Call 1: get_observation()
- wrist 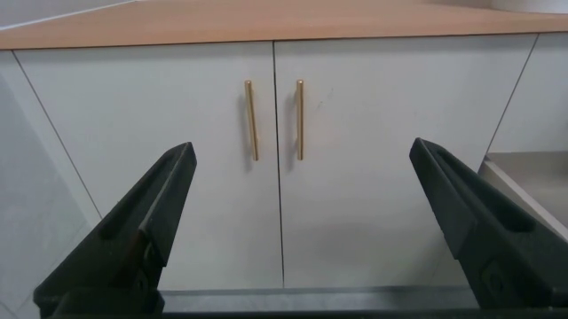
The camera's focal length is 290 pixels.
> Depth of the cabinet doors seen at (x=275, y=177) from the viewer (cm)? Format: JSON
{"estimate_cm": 55.1}
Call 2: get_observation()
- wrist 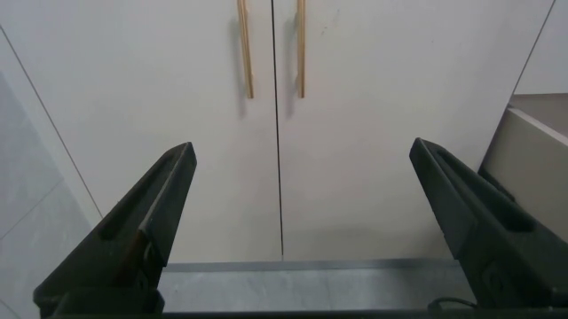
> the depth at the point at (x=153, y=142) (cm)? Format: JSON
{"estimate_cm": 51.0}
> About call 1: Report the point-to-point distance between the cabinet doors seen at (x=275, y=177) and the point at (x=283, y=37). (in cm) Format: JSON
{"estimate_cm": 25.1}
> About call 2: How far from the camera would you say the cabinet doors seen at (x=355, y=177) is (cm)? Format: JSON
{"estimate_cm": 55.7}
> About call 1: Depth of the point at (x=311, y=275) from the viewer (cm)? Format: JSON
{"estimate_cm": 73.3}
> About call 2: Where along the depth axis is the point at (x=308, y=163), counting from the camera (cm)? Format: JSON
{"estimate_cm": 53.5}
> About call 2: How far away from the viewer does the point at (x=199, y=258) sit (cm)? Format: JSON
{"estimate_cm": 70.0}
